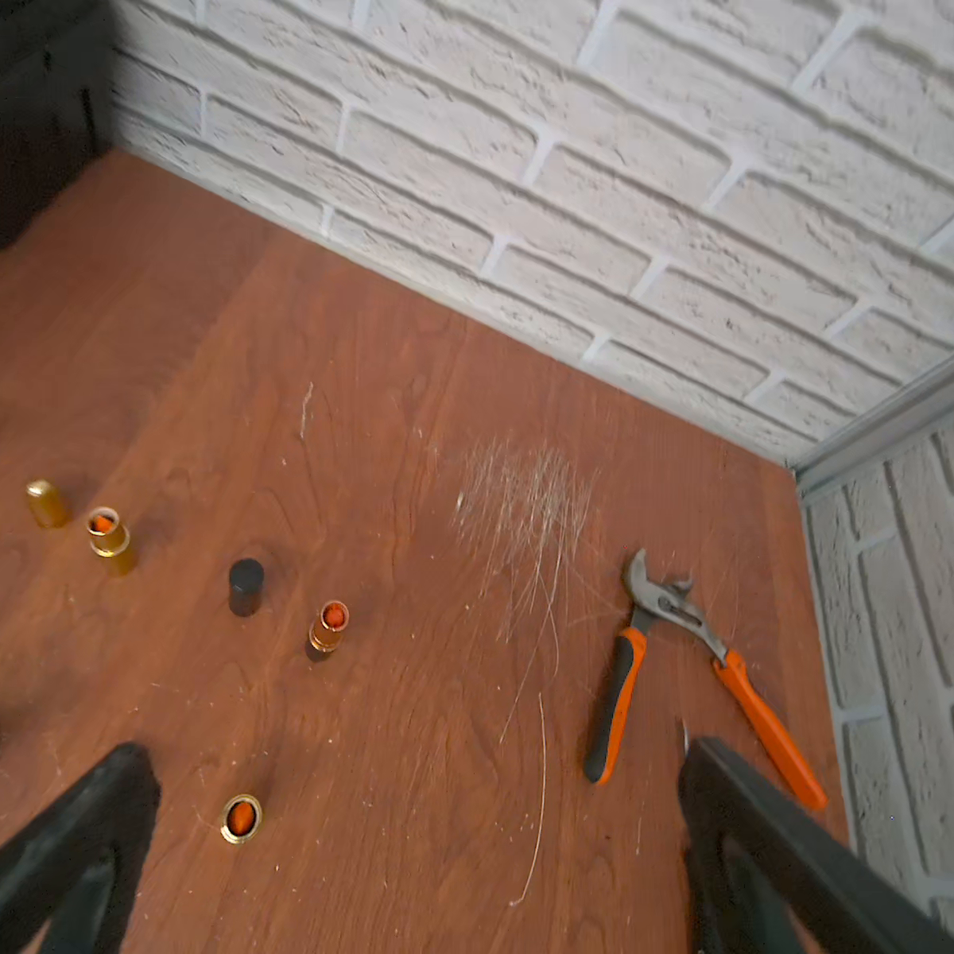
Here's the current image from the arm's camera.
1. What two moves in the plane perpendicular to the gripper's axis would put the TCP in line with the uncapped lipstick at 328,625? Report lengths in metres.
left 0.055 m, down 0.121 m
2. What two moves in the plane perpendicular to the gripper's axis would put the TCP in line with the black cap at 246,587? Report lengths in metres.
left 0.104 m, down 0.107 m
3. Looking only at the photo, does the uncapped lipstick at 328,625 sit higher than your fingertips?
yes
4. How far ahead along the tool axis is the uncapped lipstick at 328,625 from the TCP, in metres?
0.171 m
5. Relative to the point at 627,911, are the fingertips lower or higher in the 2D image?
higher
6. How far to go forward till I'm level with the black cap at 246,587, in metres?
0.185 m
